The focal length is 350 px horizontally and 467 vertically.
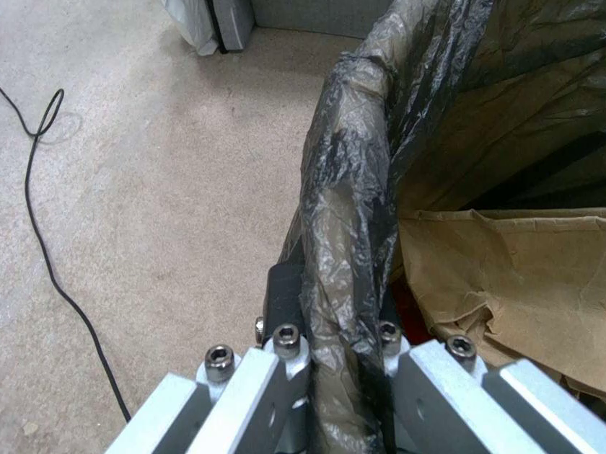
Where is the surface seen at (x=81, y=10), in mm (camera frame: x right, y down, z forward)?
(-656, -480, 1006)

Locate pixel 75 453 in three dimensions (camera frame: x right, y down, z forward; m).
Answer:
(-0.301, 0.225, 0.450)

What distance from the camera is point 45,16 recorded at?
1008 mm

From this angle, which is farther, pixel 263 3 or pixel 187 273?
pixel 263 3

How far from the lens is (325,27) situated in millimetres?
806

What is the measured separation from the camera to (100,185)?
2.175 feet

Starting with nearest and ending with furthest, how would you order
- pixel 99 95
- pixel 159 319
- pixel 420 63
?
pixel 420 63 < pixel 159 319 < pixel 99 95

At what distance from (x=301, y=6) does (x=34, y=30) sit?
31.28 inches

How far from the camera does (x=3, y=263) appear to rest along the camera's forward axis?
0.602m

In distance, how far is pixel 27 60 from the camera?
0.905m

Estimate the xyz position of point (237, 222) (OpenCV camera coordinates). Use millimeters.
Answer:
(-111, -6, 592)

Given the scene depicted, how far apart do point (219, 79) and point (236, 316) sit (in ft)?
1.464

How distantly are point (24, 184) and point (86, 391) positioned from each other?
406 mm

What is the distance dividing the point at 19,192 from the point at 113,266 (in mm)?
289

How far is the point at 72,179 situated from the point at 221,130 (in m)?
0.303

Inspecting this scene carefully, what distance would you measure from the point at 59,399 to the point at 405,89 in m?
0.556

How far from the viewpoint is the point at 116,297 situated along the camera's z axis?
547 mm

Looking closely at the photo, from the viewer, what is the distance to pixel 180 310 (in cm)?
52.6

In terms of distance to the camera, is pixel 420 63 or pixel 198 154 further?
pixel 198 154

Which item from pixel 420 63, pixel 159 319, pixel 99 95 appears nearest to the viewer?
pixel 420 63

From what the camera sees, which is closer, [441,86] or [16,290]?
[441,86]

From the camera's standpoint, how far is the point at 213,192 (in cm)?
62.8

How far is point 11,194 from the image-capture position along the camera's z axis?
677 millimetres
